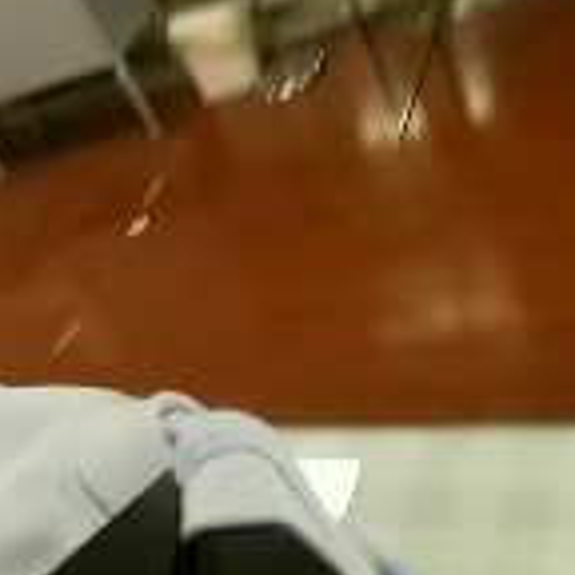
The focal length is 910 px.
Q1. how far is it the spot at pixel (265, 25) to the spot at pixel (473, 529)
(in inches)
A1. 115 inches

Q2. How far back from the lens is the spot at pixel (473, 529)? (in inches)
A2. 27 inches

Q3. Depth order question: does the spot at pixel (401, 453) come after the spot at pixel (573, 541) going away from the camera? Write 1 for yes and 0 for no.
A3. 1

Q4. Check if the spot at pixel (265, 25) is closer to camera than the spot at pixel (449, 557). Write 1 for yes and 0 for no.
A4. 0

